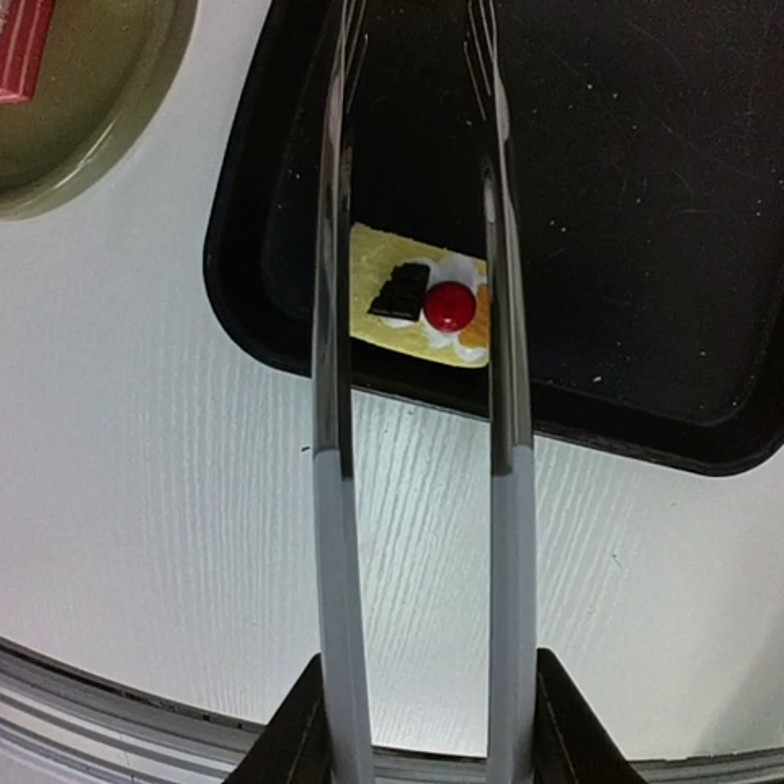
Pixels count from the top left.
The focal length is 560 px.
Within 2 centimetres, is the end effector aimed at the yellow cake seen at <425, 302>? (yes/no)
No.
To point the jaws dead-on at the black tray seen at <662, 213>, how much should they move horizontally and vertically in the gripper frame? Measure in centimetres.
Right 9.1 centimetres, up 6.2 centimetres.
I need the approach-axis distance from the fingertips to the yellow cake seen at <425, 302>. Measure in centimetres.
About 8.9 centimetres.
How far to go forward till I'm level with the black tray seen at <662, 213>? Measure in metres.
About 0.150 metres.
